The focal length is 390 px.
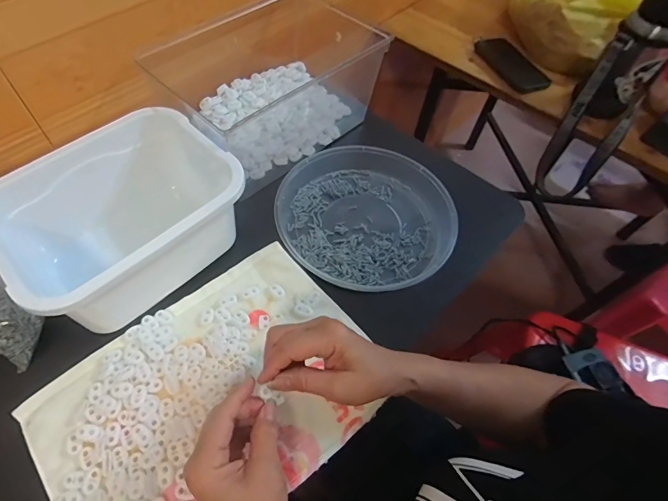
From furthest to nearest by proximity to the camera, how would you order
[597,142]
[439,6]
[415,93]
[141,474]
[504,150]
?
[504,150] > [415,93] > [439,6] > [597,142] > [141,474]

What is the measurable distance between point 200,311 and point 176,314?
2.7 cm

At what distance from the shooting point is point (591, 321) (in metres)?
1.246

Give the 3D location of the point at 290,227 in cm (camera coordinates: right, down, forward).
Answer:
(-6.2, -3.1, 53.7)

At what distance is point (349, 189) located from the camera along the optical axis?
58.6cm

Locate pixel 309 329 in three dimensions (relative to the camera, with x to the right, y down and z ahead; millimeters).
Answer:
(-22, 68, 339)

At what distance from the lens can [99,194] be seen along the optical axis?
0.486 meters

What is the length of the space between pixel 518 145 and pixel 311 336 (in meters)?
1.471

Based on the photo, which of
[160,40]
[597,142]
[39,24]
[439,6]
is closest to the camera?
[39,24]

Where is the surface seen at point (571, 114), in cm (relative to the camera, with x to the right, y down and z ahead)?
(42.5, -24.6, 74.5)

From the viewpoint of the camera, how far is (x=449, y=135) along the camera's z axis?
1.760 m

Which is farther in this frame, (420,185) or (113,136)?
(420,185)

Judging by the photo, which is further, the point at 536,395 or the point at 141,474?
the point at 536,395

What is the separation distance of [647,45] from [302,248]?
62.5 cm

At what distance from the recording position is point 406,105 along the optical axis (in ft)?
4.265

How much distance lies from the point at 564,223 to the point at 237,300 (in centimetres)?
167.0

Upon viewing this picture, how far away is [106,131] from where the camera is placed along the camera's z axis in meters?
0.458

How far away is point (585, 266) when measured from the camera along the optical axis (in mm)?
1654

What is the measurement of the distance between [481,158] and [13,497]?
1.774 meters

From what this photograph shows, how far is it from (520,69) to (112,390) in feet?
2.943

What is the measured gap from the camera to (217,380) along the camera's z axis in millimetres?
409

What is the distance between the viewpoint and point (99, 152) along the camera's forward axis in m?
0.464

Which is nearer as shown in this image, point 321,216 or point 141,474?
point 141,474
